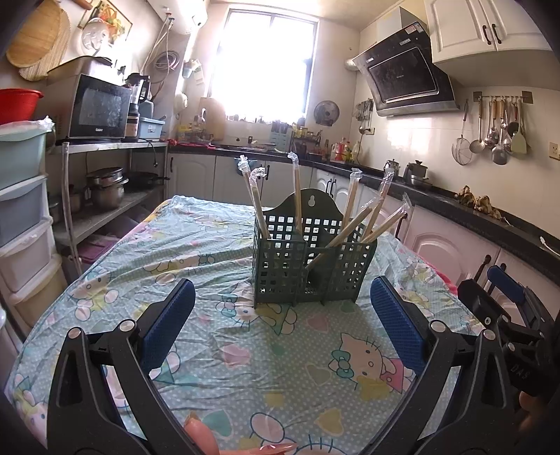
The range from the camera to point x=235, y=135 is 211 cm.
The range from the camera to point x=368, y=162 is 189 cm.
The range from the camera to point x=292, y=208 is 33 cm.
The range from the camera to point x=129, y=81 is 82 cm.
